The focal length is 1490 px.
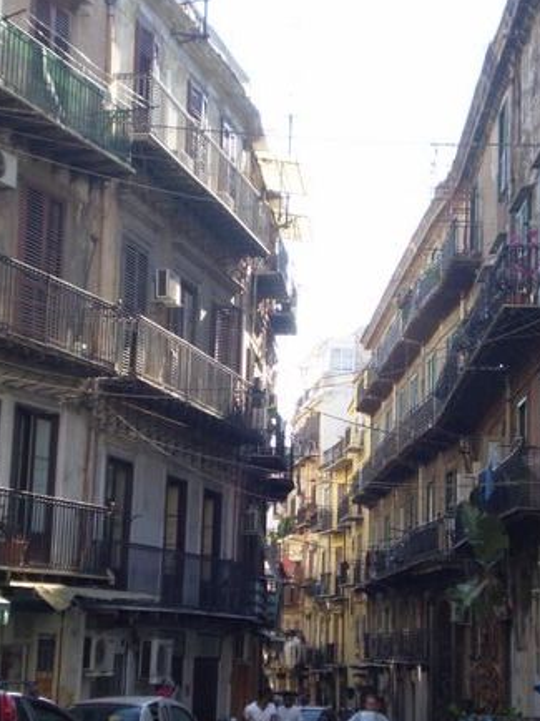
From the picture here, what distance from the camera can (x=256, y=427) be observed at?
34861mm

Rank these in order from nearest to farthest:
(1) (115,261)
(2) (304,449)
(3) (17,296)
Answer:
(3) (17,296) → (1) (115,261) → (2) (304,449)

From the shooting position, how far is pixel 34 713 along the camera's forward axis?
13.3m

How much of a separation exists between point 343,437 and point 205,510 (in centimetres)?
4307

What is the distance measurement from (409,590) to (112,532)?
23708 millimetres

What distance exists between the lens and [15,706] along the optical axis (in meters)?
13.0

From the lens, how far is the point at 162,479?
30.1 metres

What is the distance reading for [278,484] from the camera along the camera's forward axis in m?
39.6

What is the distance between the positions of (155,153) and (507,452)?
9.16 m

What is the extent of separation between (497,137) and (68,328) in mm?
13215

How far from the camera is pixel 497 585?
2846 centimetres

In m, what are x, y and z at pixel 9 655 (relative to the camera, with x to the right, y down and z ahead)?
(-4.18, 4.72, 23.81)

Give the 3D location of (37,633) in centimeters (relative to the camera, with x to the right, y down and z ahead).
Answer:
(-384, 451, 2453)

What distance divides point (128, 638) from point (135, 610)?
3.90 ft

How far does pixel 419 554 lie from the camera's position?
4216 centimetres

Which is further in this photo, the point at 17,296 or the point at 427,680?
the point at 427,680

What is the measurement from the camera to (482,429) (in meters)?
35.3

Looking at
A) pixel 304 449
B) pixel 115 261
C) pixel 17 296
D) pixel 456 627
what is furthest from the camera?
pixel 304 449

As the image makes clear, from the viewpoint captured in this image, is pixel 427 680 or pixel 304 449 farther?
pixel 304 449

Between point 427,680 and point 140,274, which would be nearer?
point 140,274

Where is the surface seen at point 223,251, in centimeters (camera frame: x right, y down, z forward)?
(-105, -246, 3368)

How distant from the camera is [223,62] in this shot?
33583 millimetres

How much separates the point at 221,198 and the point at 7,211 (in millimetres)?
7828
